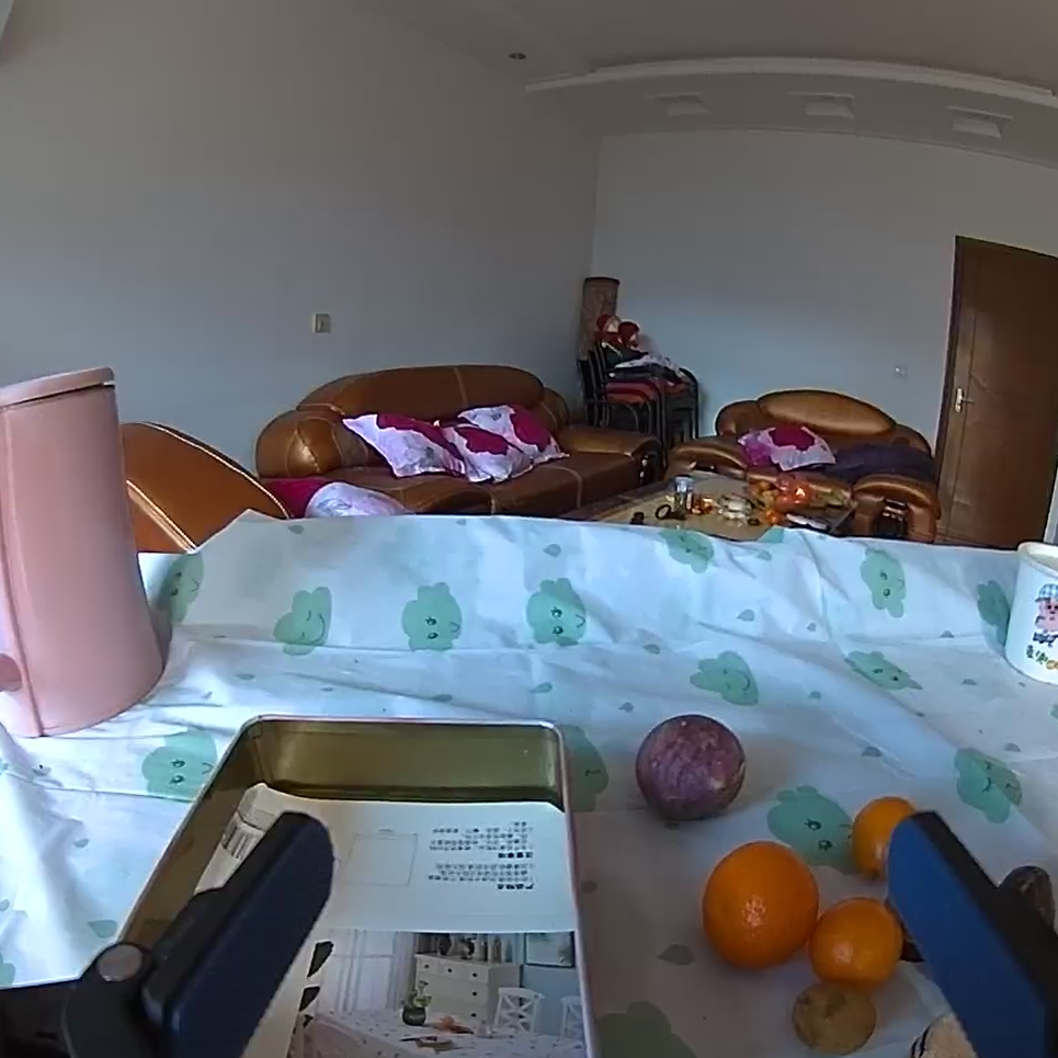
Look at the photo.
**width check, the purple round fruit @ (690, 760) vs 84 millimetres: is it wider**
no

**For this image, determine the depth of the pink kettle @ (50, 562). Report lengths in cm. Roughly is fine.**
The depth is 29 centimetres.

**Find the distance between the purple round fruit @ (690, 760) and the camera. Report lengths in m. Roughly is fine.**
Close to 0.29 metres.

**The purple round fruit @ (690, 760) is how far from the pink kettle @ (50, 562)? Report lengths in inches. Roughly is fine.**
It comes to 15 inches.

